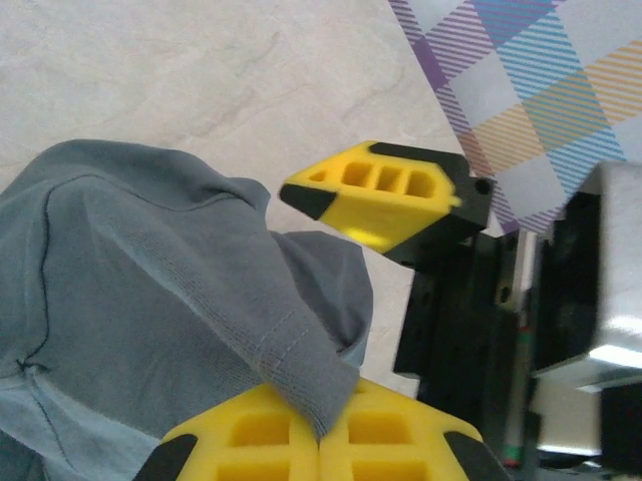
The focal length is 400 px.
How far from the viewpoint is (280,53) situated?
45.1 centimetres

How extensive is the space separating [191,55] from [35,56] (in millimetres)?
131

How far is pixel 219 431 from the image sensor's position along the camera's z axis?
64 millimetres

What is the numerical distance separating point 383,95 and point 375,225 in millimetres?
427

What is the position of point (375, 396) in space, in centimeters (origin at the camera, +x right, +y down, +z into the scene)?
(1.2, 3.0, 7.5)

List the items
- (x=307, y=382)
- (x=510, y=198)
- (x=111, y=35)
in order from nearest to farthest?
(x=307, y=382)
(x=111, y=35)
(x=510, y=198)

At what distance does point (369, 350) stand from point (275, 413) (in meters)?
0.365

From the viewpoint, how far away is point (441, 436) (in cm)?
6.2

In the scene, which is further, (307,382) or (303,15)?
(303,15)

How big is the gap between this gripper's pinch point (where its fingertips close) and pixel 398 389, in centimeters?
37.1

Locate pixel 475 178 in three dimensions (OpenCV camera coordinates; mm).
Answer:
(58, -23, 143)

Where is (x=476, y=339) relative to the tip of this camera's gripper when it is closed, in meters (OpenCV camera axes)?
(0.054, -0.002, 0.039)

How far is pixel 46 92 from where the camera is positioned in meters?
0.309

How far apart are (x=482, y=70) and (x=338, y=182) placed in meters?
0.586

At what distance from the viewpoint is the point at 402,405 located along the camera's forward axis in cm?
7.2

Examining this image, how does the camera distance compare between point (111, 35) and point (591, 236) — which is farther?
point (111, 35)

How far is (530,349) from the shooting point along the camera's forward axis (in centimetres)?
12.3

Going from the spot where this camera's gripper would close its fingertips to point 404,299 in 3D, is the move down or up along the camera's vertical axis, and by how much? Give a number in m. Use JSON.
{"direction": "down", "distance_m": 0.032}

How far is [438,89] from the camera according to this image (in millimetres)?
673

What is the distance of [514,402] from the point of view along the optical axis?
0.388 feet

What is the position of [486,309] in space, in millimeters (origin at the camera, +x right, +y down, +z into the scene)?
(58, 23, 134)

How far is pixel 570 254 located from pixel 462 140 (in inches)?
24.97

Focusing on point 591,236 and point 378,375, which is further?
point 378,375

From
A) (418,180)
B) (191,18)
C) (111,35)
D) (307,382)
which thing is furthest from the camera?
(191,18)

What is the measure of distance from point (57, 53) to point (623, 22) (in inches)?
24.38

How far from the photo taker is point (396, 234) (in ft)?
0.534

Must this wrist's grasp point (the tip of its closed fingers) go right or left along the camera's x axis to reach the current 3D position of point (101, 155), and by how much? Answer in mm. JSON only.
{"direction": "left", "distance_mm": 153}
